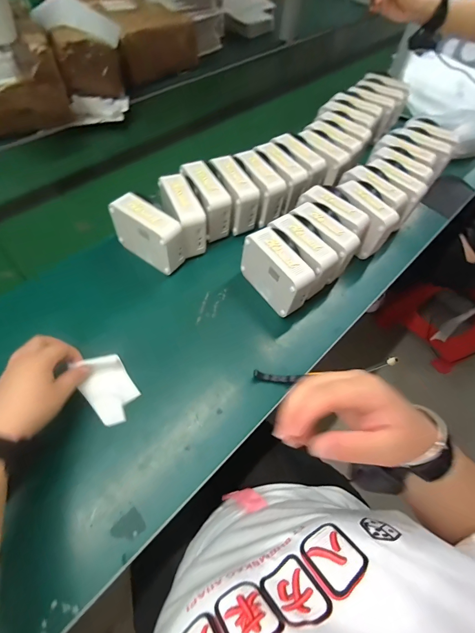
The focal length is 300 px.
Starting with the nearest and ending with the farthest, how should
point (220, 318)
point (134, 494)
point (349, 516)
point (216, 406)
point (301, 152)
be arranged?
1. point (349, 516)
2. point (134, 494)
3. point (216, 406)
4. point (220, 318)
5. point (301, 152)

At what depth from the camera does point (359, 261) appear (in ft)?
2.001

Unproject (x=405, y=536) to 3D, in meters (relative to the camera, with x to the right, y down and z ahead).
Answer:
(0.145, 0.190, 0.262)

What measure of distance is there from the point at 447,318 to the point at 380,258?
1.199 metres

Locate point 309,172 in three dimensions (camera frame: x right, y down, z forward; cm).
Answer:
(14.1, -28.0, 59.2)

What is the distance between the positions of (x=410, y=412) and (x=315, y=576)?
6.10 inches

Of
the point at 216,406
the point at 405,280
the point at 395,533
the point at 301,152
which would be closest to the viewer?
the point at 395,533

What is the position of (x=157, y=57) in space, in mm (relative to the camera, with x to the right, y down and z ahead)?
(-225, -733, 860)

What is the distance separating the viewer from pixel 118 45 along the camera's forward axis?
2.501ft

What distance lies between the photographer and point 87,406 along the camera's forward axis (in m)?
0.415

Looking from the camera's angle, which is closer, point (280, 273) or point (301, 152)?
point (280, 273)

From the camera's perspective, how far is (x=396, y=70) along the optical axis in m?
0.939

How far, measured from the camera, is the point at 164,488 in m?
0.390

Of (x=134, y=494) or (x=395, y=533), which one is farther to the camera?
(x=134, y=494)

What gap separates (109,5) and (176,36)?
20.4 cm

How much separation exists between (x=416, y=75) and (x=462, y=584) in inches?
51.67

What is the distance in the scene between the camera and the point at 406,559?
0.780 ft

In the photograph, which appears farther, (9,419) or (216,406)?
(216,406)

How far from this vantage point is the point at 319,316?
0.547 meters

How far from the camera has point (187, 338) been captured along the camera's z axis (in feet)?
1.634

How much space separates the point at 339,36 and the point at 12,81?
4.876 feet

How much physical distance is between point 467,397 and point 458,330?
40.8 cm

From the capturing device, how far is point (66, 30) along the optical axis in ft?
2.346
